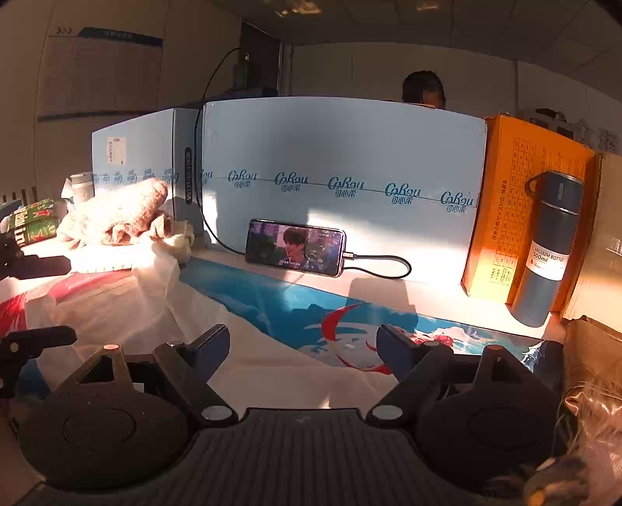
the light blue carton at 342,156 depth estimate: 41.9 cm
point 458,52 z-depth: 275.4 cm
